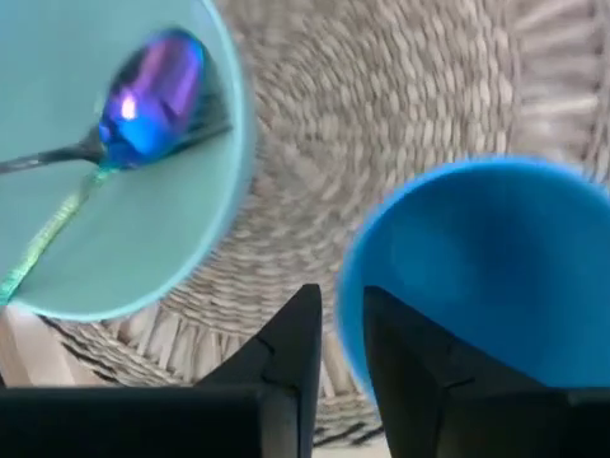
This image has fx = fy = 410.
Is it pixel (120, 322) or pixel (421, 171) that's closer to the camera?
I'd say pixel (421, 171).
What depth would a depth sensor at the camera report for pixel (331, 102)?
I'd say 200 millimeters.
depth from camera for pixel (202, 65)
The camera is 183 millimeters from pixel (202, 65).
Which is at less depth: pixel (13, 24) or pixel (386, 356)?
The nearer one is pixel (386, 356).
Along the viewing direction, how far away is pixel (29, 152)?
Somewhere near 196 millimeters.
